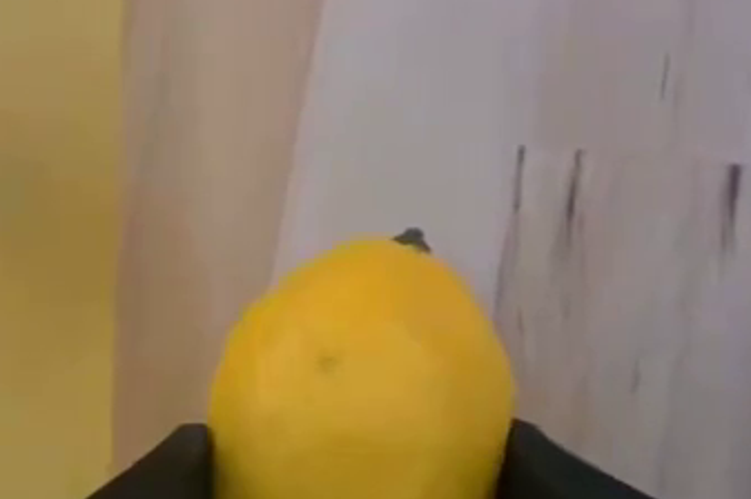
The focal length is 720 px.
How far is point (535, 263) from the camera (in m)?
0.134
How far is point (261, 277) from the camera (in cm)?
14.8
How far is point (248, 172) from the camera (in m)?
0.152
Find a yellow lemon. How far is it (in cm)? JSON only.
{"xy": [364, 388], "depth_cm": 9.3}
